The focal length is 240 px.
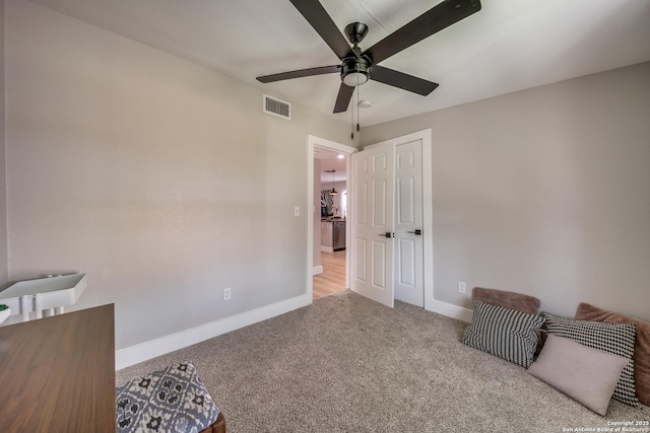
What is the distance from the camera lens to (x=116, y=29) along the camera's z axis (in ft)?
5.57

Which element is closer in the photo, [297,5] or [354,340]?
[297,5]

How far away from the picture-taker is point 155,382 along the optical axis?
38.7 inches

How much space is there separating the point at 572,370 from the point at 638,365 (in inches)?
16.0

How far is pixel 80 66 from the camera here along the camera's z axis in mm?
1629

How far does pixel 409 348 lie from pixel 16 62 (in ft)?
11.0

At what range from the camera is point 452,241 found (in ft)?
8.86

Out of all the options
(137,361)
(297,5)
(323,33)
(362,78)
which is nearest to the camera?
(297,5)

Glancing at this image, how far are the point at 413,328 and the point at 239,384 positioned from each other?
1678 mm

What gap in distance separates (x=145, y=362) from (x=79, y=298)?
0.67 m

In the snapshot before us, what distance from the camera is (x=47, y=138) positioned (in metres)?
1.54

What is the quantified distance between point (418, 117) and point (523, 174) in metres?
1.29

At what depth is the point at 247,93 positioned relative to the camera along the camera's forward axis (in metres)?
2.40

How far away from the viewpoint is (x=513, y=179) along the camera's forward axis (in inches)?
91.3

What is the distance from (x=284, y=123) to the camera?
271 cm

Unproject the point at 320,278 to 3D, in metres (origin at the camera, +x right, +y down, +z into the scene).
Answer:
(-0.08, 1.08, 4.20)

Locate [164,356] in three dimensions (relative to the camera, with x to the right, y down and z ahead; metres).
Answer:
(-1.29, 1.12, 1.93)

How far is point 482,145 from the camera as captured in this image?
249 centimetres

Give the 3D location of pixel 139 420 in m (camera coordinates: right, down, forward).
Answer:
(-0.63, 0.69, 0.82)

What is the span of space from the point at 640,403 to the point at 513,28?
2.47m

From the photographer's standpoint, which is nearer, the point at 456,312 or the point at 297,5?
the point at 297,5

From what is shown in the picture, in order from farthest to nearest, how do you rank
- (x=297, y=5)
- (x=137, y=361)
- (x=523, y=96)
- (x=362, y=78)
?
1. (x=523, y=96)
2. (x=137, y=361)
3. (x=362, y=78)
4. (x=297, y=5)
